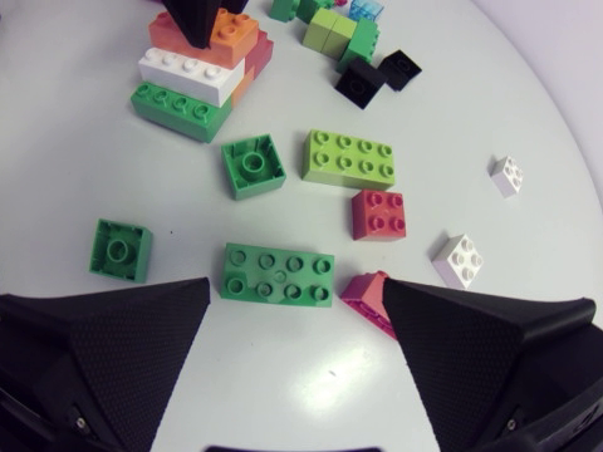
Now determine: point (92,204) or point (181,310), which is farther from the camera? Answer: point (92,204)
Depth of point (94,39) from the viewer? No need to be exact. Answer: 18 cm
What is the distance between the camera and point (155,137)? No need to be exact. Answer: 17 cm
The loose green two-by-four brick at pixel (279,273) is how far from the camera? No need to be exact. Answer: 16 cm
